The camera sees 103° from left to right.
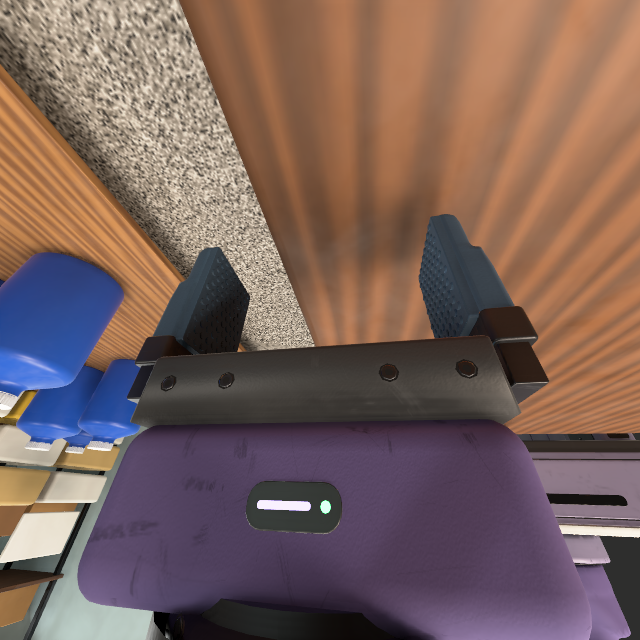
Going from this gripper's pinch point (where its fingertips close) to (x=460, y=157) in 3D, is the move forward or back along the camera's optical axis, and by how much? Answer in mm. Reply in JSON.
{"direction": "back", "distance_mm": 27}

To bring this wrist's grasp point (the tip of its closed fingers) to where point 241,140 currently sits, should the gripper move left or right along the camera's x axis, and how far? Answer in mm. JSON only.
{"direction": "left", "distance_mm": 33}

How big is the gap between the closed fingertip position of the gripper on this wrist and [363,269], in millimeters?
33

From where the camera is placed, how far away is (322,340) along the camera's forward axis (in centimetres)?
21.9

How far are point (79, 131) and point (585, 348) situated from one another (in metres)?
1.282

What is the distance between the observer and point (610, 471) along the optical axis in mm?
473

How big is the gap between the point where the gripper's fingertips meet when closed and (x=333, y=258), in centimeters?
1.8

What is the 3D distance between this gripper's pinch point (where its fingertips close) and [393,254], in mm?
41

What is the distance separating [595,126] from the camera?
0.091 metres

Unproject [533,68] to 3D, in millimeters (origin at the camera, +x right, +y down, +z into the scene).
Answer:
(67, -79, 80)

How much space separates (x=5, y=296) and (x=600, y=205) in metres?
1.342

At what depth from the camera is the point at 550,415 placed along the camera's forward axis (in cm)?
38.0

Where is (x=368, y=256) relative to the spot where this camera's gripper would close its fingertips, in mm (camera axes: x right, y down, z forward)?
(25, -7, 14)

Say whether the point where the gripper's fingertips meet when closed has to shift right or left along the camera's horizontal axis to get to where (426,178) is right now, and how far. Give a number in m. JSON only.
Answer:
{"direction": "right", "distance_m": 0.043}

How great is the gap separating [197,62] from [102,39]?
0.224 m

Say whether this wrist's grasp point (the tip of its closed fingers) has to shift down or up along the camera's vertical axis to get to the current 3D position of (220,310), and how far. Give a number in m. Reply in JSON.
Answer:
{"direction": "down", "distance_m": 0.024}

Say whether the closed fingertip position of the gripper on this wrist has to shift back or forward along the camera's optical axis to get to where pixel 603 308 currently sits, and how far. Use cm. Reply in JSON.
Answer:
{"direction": "forward", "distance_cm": 4.6}

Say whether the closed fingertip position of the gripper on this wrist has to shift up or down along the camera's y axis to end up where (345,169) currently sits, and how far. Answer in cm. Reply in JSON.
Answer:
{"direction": "up", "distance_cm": 3.4}

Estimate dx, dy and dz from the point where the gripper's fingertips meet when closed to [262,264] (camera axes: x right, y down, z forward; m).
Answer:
(-0.278, -0.237, 1.087)

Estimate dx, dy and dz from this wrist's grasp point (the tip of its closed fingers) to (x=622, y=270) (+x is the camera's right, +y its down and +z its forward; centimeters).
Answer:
(17.2, 0.0, 1.8)
